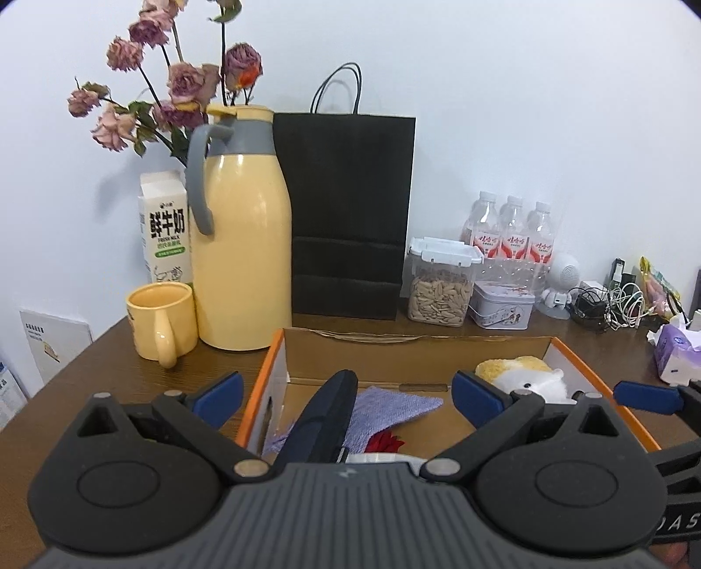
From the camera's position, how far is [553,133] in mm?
518

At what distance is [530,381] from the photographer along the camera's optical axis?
245 millimetres

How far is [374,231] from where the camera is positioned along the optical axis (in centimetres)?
49.6

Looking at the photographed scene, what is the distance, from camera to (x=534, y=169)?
0.549 m

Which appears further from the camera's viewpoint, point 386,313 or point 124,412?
point 386,313

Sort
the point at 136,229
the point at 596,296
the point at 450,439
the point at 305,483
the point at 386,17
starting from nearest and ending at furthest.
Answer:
the point at 305,483
the point at 450,439
the point at 386,17
the point at 596,296
the point at 136,229

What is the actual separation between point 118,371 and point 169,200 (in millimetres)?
261

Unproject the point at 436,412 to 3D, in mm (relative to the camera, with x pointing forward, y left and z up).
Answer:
(323, -93, -127)

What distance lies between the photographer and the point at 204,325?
403 mm

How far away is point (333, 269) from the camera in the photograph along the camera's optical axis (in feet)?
1.706

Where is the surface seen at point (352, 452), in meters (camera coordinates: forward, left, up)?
(0.216, -0.003, -0.115)

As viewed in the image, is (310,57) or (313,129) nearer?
(313,129)

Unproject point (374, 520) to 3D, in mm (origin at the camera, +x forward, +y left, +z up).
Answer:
(45, -4, -39)

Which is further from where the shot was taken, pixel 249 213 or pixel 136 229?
pixel 136 229

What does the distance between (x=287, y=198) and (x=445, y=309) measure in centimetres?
29.8

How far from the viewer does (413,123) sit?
42.6 cm

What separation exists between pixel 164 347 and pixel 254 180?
219 millimetres

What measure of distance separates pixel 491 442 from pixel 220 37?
742 millimetres

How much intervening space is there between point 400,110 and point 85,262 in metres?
0.824

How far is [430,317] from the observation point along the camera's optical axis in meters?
0.524

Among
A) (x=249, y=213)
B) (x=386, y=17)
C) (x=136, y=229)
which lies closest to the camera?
(x=249, y=213)

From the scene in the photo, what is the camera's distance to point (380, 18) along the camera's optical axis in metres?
0.457
